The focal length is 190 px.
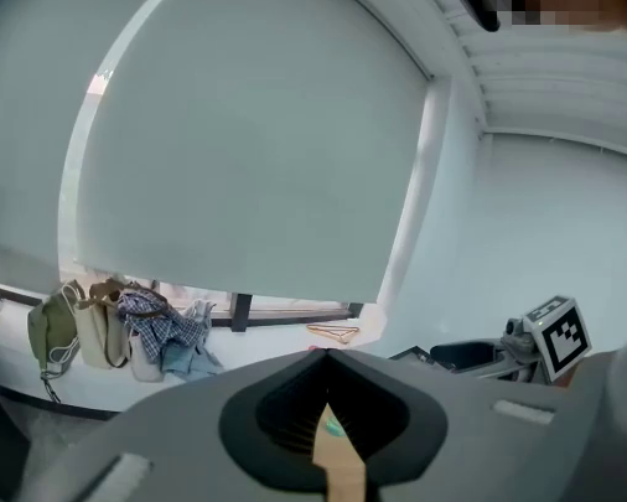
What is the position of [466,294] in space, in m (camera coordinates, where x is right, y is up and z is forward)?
(1.593, -0.449, 1.569)

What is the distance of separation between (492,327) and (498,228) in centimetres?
101.2

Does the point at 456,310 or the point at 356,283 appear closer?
the point at 356,283

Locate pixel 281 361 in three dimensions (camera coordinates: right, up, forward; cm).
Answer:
(-1.8, -6.1, 9.3)

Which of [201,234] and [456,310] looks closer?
[201,234]

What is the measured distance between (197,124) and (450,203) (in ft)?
5.728

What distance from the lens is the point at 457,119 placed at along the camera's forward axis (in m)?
1.134

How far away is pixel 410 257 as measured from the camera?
1177 millimetres

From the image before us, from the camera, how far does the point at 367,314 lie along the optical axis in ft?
4.505

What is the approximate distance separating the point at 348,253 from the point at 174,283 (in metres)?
0.907

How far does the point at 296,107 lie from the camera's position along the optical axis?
2.401 ft

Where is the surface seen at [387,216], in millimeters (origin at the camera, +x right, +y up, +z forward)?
(487, 234, 1176)

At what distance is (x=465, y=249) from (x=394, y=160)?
1.357 metres

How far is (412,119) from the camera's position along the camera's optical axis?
1076 mm

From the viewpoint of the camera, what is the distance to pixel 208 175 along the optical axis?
0.653 metres

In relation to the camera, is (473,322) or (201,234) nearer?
(201,234)

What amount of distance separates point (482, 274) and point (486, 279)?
6.4 centimetres

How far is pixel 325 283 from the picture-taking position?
107.2 cm

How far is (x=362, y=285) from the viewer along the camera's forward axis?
121.5 centimetres

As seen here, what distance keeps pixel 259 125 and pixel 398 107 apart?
94.7cm

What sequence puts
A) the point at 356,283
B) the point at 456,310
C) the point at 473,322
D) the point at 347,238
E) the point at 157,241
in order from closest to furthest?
the point at 157,241 → the point at 347,238 → the point at 356,283 → the point at 473,322 → the point at 456,310

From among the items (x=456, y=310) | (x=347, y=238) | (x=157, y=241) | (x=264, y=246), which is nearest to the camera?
(x=157, y=241)

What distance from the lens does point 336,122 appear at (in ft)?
2.760
